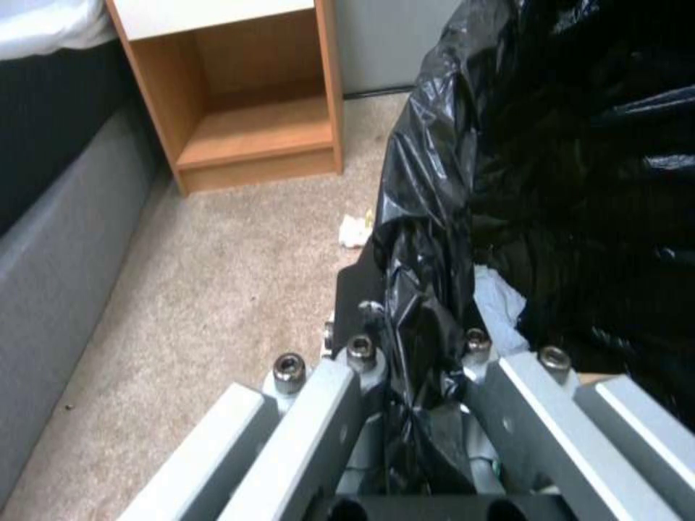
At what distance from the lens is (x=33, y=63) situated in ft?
1.70

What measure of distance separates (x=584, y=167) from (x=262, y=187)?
70.5cm

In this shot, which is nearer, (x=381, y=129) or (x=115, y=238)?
(x=115, y=238)

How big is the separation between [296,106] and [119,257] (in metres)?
0.48

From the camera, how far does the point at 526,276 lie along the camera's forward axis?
0.29 meters

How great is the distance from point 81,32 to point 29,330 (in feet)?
1.20

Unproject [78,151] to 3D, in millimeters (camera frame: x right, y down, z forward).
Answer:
(-457, -146, 604)

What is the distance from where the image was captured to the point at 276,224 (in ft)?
2.42

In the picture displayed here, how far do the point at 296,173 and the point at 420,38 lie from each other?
17.59 inches

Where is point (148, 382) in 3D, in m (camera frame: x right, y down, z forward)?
(-0.302, 0.132, 0.540)

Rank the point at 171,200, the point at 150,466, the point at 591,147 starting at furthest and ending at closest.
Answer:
the point at 171,200 > the point at 150,466 > the point at 591,147

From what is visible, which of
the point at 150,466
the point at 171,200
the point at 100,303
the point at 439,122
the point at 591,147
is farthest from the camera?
the point at 171,200

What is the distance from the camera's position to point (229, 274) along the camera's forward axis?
2.171 ft

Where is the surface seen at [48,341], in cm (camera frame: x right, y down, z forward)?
(-44.1, 8.3, 52.4)

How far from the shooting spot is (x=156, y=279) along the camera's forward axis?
678mm

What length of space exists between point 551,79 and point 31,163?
25.86 inches

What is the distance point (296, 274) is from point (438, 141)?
539 millimetres

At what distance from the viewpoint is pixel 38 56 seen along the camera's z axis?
521 millimetres

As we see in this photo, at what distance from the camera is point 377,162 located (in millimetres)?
834

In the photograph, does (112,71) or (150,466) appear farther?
(112,71)

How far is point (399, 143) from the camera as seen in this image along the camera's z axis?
0.12 m

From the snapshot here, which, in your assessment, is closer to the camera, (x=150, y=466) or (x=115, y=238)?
(x=150, y=466)

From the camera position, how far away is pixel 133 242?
0.75m
